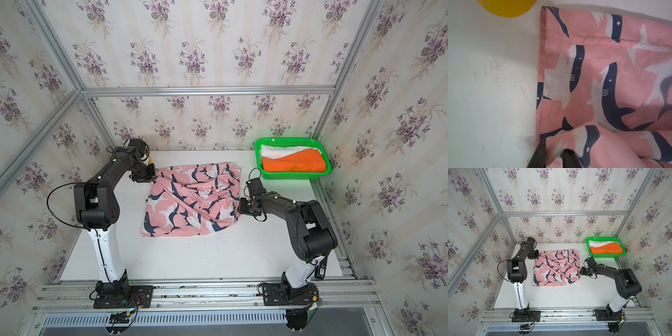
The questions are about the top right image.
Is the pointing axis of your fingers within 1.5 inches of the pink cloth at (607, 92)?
No.
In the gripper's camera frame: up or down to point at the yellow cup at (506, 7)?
up
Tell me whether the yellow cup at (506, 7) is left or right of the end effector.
left
